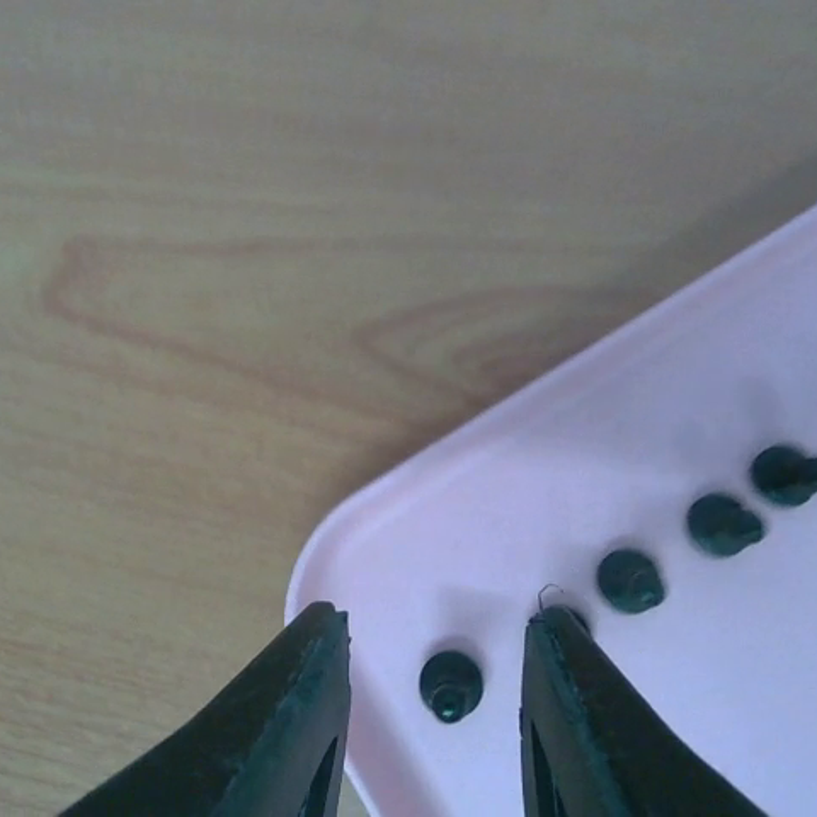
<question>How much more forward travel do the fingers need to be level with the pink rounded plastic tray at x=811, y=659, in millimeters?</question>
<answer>50 millimeters.</answer>
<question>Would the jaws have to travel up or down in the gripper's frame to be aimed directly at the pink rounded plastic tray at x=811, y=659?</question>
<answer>Down.</answer>
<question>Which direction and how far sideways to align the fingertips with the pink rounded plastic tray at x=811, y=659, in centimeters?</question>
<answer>Right 9.1 centimeters.</answer>
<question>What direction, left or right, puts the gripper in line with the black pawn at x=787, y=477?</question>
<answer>Right.</answer>
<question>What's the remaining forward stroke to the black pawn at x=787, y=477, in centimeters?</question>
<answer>6.8 centimeters.</answer>
